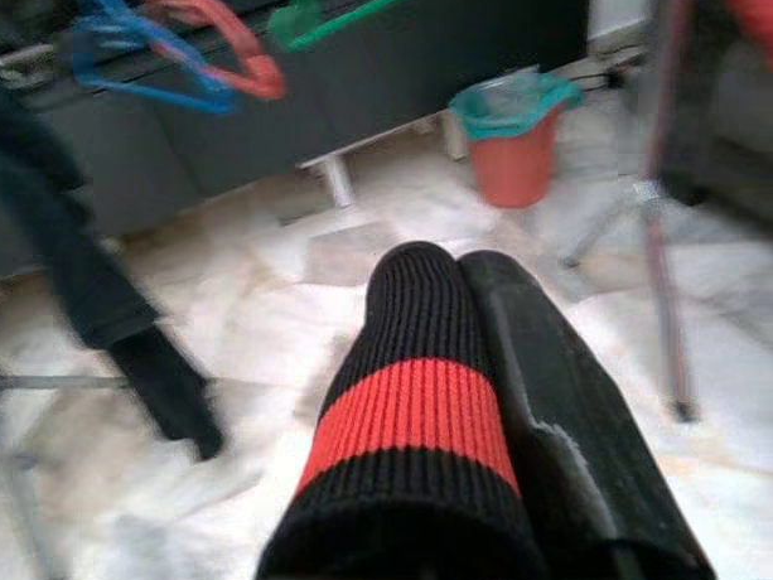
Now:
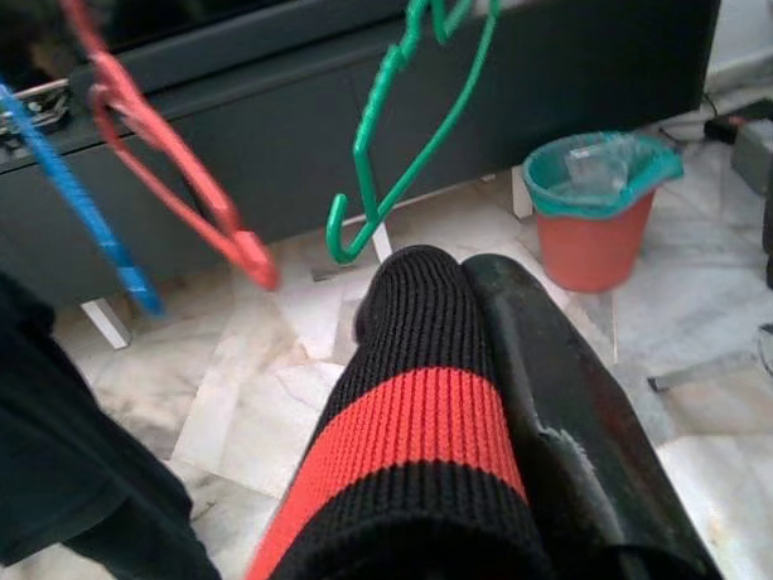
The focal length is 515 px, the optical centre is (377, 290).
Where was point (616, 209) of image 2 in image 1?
[527, 127]
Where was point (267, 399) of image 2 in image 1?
[252, 317]
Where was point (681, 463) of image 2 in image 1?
[590, 313]
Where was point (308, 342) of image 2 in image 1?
[283, 272]
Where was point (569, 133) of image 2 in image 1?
[487, 77]
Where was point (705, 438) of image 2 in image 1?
[607, 294]
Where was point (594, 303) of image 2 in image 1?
[521, 214]
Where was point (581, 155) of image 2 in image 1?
[498, 85]
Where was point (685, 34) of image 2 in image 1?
out of view
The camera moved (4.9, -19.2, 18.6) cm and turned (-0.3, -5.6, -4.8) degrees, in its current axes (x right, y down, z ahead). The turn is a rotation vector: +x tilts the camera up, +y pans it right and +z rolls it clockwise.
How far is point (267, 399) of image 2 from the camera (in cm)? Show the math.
Match in image 1: (252, 317)
Lens distortion: small
Without the rotation = (252, 317) rotated by (0.3, 5.6, 4.8) degrees = (303, 306)
Disparity in y = 306 − 399 = -93 px
Pixels from centre = 306 − 290 = 16 px
Depth = (focal length × move down − pixels from centre × move ahead) ÷ disparity = (515 × (-19.2) − 16 × 18.6) ÷ (-93) = (-9888 − 297.6) ÷ (-93) = -10185.6 ÷ (-93) = 109.5 cm
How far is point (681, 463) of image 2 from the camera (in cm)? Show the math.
Match in image 1: (590, 313)
Lens distortion: small
Without the rotation = (590, 313) rotated by (0.3, 5.6, 4.8) degrees = (649, 332)
Disparity in y = 332 − 463 = -131 px
Pixels from centre = 332 − 290 = 42 px
Depth = (focal length × move down − pixels from centre × move ahead) ÷ disparity = (515 × (-19.2) − 42 × 18.6) ÷ (-131) = (-9888 − 781.2) ÷ (-131) = -10669.2 ÷ (-131) = 81.4 cm
